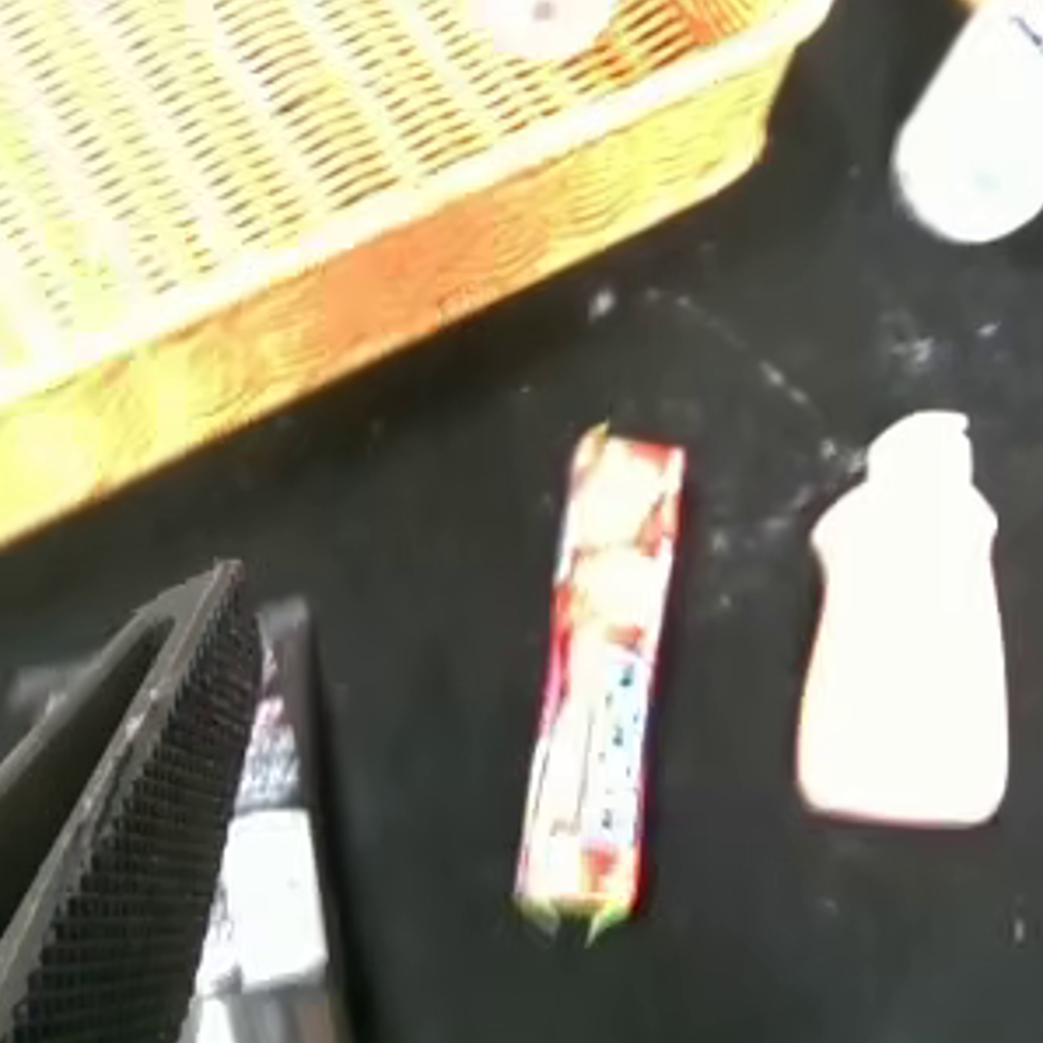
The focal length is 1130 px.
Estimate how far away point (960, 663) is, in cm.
30.3
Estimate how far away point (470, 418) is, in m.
0.33
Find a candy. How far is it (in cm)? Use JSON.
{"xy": [607, 680], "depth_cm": 29.7}
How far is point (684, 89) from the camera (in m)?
0.29
